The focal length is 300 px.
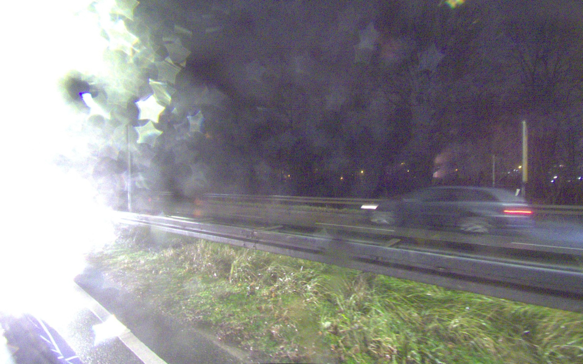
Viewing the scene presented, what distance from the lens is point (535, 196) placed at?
826 cm

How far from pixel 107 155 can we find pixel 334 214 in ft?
160

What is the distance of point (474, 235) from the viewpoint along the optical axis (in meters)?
8.83

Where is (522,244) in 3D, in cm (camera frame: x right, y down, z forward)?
(633, 167, 815)

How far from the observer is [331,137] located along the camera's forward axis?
120 feet

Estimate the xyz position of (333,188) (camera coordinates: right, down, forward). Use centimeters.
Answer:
(577, 89, 3723)

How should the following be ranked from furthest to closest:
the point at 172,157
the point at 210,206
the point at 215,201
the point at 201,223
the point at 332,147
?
the point at 332,147 → the point at 172,157 → the point at 215,201 → the point at 210,206 → the point at 201,223

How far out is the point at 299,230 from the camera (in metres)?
9.27

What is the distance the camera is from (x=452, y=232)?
9.17 meters

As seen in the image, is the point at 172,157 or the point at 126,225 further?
the point at 172,157

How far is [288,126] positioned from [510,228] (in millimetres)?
41985

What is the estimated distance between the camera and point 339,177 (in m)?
33.4

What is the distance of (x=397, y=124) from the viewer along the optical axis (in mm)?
26260

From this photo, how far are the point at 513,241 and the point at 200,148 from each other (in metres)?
50.6

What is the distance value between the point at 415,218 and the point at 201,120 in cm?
4685

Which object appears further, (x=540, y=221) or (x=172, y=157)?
(x=172, y=157)

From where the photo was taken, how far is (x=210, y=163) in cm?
3376

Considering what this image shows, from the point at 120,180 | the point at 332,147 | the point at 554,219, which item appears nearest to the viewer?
the point at 554,219

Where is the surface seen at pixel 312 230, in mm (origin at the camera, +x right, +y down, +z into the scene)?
(800, 1512, 9502)

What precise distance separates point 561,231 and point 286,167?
4071 cm

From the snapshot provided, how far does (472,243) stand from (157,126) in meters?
72.5

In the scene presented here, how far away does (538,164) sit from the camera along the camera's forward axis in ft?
46.5
